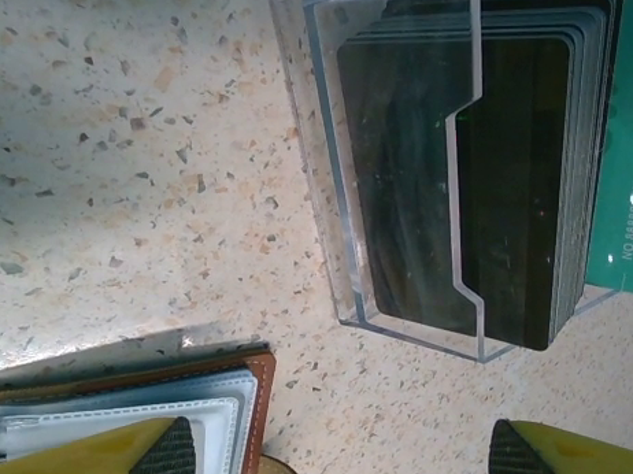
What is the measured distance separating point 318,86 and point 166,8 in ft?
0.14

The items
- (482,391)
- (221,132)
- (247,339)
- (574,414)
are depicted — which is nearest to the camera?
(221,132)

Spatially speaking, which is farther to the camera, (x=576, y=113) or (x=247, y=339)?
(x=247, y=339)

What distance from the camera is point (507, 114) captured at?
117 mm

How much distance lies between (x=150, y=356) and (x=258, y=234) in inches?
1.70

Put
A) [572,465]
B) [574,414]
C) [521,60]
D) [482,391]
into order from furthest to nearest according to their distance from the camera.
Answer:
[574,414]
[482,391]
[521,60]
[572,465]

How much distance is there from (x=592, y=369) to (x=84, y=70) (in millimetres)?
335

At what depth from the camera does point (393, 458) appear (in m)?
0.23

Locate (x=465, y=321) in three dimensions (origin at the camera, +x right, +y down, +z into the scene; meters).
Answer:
(0.041, 0.023, 0.147)

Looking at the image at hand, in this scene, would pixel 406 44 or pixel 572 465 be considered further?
pixel 406 44

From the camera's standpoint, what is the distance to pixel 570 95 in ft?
0.35

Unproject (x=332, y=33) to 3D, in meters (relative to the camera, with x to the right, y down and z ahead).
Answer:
(0.004, -0.052, 0.138)

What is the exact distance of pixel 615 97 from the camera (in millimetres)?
134

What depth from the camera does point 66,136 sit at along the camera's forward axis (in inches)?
4.41

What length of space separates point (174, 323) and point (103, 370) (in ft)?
0.07

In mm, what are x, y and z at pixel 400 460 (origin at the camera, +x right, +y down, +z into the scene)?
(38, 100, 234)

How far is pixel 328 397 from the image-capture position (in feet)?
0.62

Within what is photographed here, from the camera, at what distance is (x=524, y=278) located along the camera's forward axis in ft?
0.43

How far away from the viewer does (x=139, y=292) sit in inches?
5.25

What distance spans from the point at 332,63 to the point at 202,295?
7.0 cm

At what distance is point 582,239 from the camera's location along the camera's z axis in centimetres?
13.6

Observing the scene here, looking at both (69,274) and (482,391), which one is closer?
(69,274)

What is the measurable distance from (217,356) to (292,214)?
47 millimetres
